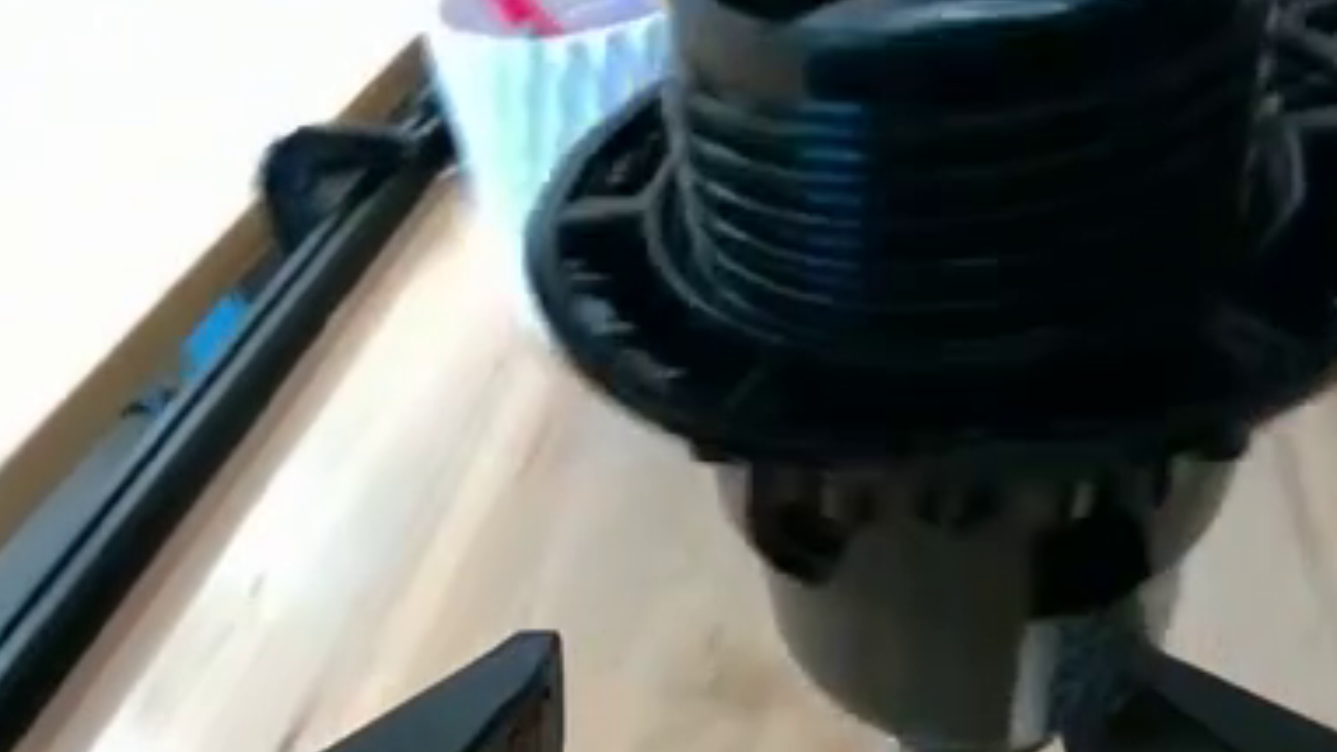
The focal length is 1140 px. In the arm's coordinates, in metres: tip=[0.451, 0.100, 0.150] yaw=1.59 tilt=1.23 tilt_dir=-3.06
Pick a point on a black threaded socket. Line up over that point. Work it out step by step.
Black threaded socket: pixel (1002, 131)
Going straight down, the gripper lands at: (829, 681)
Gap right in the image ≈ 0.018 m
Gap up in the image ≈ -0.007 m (as if seen from straight overhead; perspective puts the point's pixel above the landing spot)
Image right, in the arm's axes = (cos(yaw), sin(yaw)) = (cos(1.59), sin(1.59)) = (-0.019, 1.000)
Image up, in the arm's axes = (-sin(yaw), cos(yaw)) = (-1.000, -0.019)
Move = gap right × image right + gap up × image up = 0.018 × (-0.019, 1.000) + (-0.007) × (-1.000, -0.019) = (0.007, 0.018) m
Target = tip + move = (0.451, 0.100) + (0.007, 0.018) = (0.458, 0.118) m
Length of the move = √(0.007² + 0.018²) = 0.019 m
Lined up before moving (within 0.02 m)? 0.019 < 0.02, so yes
